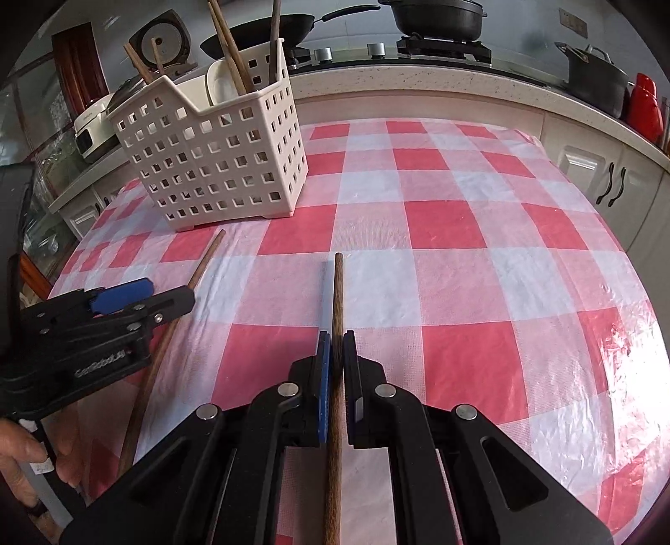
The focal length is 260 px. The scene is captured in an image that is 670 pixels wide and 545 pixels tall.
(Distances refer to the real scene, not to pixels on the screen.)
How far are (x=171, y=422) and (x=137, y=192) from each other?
0.466 m

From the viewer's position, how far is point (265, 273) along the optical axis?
176 millimetres

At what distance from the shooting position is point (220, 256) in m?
0.194

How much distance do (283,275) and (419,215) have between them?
0.369 feet

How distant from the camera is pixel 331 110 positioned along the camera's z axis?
360 mm

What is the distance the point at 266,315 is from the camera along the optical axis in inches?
6.04

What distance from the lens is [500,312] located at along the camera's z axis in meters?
0.129

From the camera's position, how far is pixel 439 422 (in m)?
0.070

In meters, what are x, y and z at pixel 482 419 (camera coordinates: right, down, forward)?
(0.045, 0.044, 0.062)

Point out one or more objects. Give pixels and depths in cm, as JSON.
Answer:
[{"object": "checked cloth", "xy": [461, 218], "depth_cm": 18.4}]

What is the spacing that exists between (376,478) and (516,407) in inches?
3.03

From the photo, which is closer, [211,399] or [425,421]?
[425,421]

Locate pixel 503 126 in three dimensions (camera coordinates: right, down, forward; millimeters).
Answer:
(293, -265, 328)

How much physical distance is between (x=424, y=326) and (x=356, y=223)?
0.321ft

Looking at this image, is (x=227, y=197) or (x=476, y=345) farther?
(x=227, y=197)

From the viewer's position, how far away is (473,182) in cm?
21.5

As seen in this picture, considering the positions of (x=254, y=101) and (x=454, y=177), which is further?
(x=454, y=177)

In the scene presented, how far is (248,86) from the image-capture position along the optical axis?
17.6 centimetres
